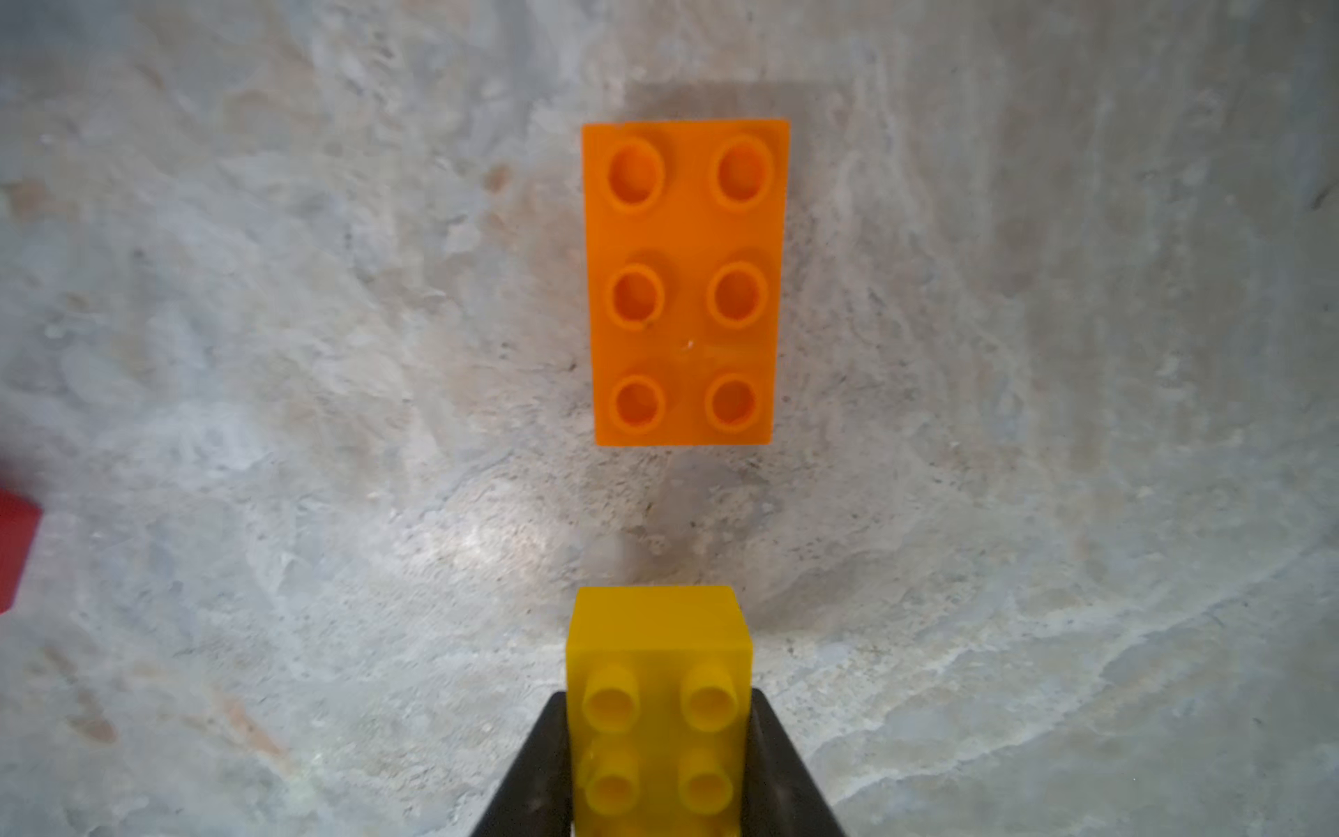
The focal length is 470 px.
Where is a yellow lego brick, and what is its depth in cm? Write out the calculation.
Location: (657, 643)
Endpoints: (568, 711), (748, 711)
Apparent size = 748 − 568 = 180 px
True size ≈ 3.1 cm
Depth = focal length × true size ÷ apparent size = 470 × 3.1 ÷ 180 = 8.1 cm
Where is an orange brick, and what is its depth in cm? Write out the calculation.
Location: (685, 184)
Endpoints: (588, 284), (779, 281)
Apparent size = √((779 − 588)² + (284 − 281)²) = 191 px
True size ≈ 3.1 cm
Depth = focal length × true size ÷ apparent size = 470 × 3.1 ÷ 191 = 7.6 cm
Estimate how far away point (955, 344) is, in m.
0.098
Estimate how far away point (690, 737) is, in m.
0.080
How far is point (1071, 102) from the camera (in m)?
0.087
